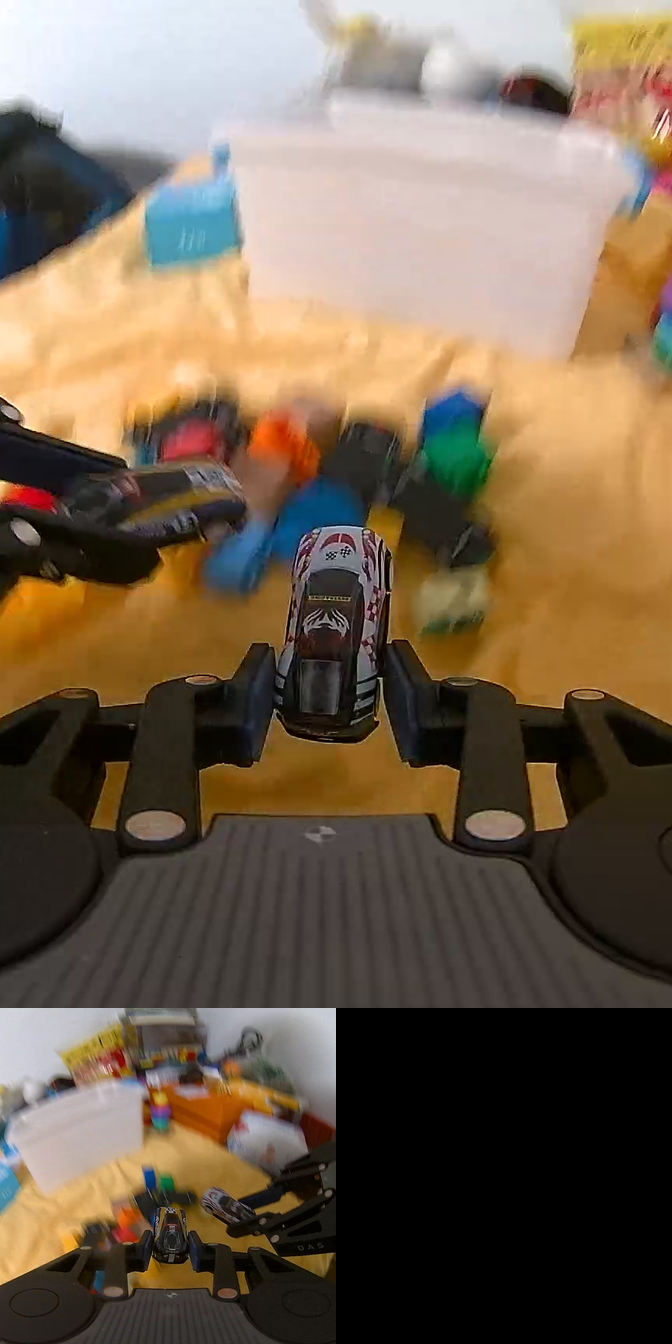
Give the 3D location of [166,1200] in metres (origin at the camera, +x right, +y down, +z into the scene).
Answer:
(-0.002, 0.036, 0.282)

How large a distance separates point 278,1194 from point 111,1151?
0.303 metres

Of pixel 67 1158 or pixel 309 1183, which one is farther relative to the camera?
pixel 67 1158

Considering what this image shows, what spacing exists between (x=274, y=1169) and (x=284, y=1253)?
27.9 centimetres

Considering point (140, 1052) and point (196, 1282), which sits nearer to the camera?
point (196, 1282)

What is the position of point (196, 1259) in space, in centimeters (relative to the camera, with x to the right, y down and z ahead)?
(1.6, 4.6, 9.8)

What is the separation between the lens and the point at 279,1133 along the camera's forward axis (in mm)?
325

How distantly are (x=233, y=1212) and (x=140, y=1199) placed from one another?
14.9 cm

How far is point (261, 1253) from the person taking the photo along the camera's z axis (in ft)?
0.278

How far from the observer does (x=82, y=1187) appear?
0.330 m

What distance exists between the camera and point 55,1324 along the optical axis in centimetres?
3.5

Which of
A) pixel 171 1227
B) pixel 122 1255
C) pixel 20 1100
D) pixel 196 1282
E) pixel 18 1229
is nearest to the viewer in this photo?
pixel 122 1255

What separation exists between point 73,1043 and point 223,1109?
2.074 feet

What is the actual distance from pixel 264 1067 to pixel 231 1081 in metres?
0.106

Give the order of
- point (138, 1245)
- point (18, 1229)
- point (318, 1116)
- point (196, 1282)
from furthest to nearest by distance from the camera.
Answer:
point (318, 1116), point (18, 1229), point (196, 1282), point (138, 1245)

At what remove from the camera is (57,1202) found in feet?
0.991

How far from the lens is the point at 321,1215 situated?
0.105 metres

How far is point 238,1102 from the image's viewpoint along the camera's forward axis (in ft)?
1.384

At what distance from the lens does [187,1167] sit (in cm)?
36.6

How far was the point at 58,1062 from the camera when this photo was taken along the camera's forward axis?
0.576m

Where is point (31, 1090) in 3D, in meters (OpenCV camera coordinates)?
(-0.477, -0.313, 0.503)

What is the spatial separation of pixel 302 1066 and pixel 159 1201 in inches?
21.29
